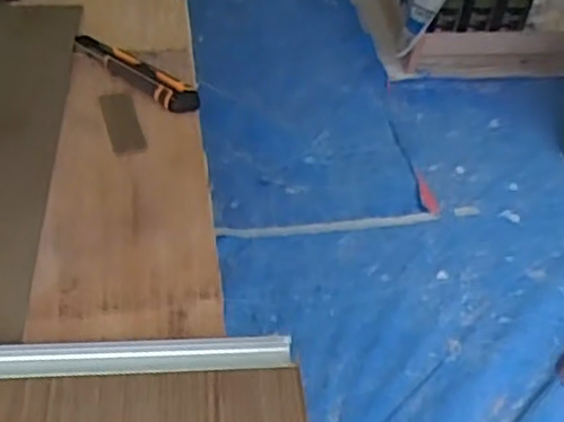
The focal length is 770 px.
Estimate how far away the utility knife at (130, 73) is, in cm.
100.5
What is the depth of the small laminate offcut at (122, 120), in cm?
95.4
